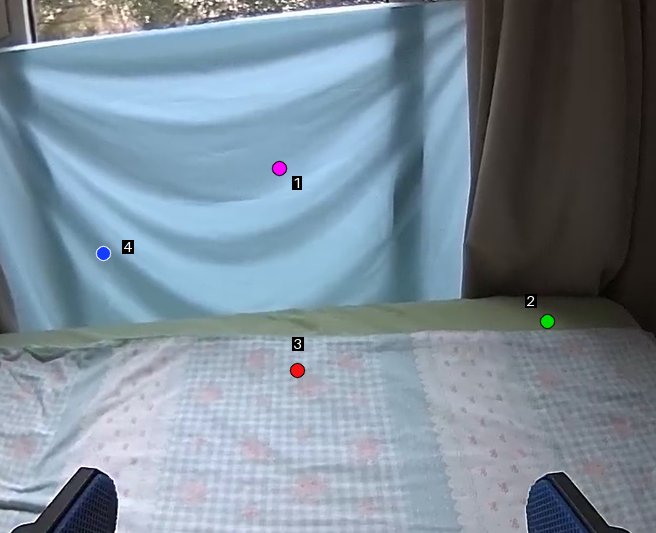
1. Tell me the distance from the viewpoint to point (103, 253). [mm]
1197mm
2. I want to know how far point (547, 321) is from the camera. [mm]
959mm
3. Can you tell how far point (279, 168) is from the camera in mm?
1127mm
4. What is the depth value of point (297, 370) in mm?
861mm
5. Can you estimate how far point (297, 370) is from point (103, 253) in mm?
673mm
